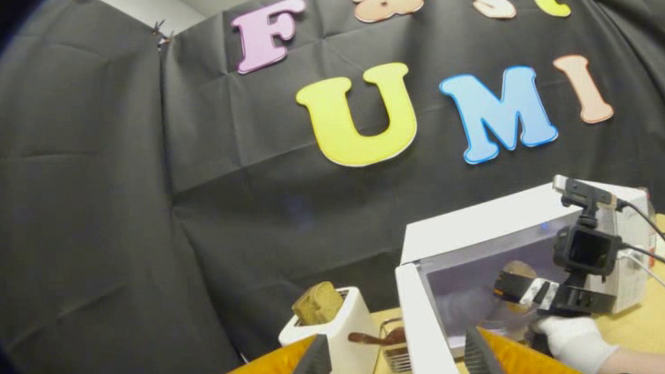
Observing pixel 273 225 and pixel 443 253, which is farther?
pixel 273 225

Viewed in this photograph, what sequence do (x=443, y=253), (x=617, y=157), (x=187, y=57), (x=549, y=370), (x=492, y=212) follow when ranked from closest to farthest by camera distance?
(x=549, y=370)
(x=443, y=253)
(x=492, y=212)
(x=617, y=157)
(x=187, y=57)

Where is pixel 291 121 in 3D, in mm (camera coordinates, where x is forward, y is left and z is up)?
(860, 128, 224)

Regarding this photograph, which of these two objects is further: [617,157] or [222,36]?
[222,36]

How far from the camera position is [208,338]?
2.303 feet

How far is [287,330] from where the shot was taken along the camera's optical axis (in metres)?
0.47

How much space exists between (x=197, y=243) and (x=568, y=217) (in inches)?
36.39

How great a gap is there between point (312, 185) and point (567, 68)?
1042mm

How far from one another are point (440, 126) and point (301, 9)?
2.463 feet

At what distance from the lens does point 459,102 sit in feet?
2.67

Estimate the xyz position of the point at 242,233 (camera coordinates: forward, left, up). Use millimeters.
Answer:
(821, 268, -149)

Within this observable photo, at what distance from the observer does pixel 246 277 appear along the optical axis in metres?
0.82

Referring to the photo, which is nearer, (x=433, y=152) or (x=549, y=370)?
(x=549, y=370)

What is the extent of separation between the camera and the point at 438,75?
83.2cm

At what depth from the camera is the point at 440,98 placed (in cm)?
82.7

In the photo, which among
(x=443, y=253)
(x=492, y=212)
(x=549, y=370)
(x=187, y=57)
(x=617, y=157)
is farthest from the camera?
(x=187, y=57)

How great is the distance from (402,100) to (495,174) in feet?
1.27

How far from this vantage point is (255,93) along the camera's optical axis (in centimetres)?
89.2

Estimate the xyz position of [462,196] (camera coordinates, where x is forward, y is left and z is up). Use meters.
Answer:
(0.795, -0.380, -0.028)

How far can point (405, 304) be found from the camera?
0.916 feet

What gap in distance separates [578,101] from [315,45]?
96.8 cm

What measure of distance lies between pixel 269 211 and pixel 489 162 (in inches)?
26.85

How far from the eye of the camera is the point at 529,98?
775 mm
